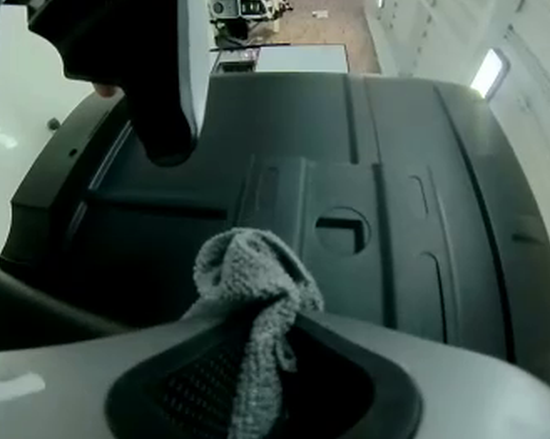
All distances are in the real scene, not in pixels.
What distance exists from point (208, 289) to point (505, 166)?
14.84 inches

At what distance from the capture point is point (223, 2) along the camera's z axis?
263.1 cm

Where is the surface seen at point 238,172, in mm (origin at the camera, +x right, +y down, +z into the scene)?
(-41, -51, 273)

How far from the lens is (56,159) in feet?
0.902

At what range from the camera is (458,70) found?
6.238 feet

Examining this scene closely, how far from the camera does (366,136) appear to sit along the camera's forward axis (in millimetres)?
280

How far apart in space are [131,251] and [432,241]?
259 mm

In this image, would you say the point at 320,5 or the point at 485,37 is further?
the point at 320,5

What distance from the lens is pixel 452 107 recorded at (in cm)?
30.4

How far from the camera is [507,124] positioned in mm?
1424

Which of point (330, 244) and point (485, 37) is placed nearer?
point (330, 244)

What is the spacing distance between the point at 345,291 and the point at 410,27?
162.99 inches

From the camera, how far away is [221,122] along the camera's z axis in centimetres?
31.7

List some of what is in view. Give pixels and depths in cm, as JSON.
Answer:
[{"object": "grey cloth", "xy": [251, 286], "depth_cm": 9.7}]

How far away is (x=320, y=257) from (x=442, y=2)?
11.724ft

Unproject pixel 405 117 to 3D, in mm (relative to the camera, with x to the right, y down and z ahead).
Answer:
(173, -130, 293)

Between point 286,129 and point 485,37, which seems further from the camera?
point 485,37

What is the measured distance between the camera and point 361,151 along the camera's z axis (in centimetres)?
27.0
